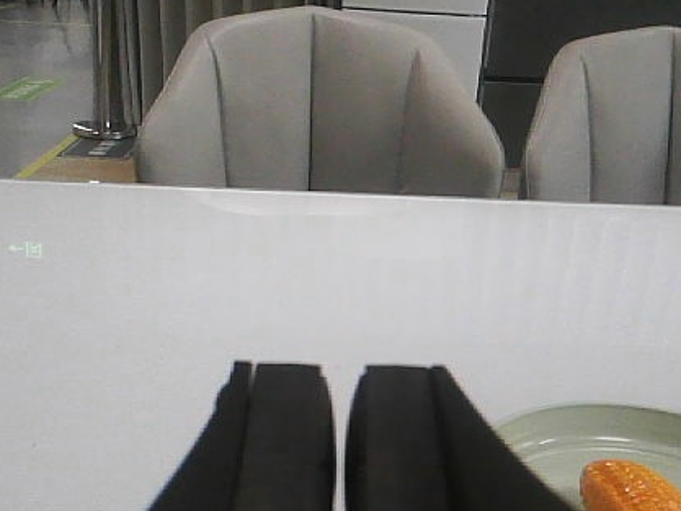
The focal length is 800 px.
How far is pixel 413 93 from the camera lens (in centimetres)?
112.9

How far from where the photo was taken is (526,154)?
1106mm

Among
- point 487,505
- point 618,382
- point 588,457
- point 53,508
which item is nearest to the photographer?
point 487,505

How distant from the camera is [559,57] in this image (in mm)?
1189

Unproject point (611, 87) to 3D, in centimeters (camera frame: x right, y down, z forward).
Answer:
(39.7, -24.7, 117.1)

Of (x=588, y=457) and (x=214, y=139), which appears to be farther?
(x=214, y=139)

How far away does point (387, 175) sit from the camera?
3.776 ft

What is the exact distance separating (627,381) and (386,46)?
0.730 m

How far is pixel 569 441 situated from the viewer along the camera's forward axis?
439 millimetres

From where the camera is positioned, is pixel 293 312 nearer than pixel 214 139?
Yes

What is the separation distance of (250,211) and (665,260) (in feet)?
1.333

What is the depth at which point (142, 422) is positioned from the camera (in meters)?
0.470

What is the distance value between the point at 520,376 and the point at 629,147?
0.758 m

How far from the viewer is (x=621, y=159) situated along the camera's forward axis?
3.883ft

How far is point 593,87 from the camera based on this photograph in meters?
1.164

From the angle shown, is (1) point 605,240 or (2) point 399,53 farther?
(2) point 399,53

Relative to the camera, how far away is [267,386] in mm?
104

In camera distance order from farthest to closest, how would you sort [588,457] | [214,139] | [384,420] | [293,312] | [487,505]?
[214,139], [293,312], [588,457], [384,420], [487,505]

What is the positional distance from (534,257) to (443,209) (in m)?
0.146

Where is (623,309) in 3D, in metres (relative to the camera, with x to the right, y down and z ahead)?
(0.225, 0.043, 0.640)

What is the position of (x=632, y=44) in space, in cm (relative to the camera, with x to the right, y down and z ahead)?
(43.7, -31.5, 119.4)

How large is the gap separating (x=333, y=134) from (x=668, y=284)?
59.0cm

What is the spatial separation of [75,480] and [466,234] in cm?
47.7
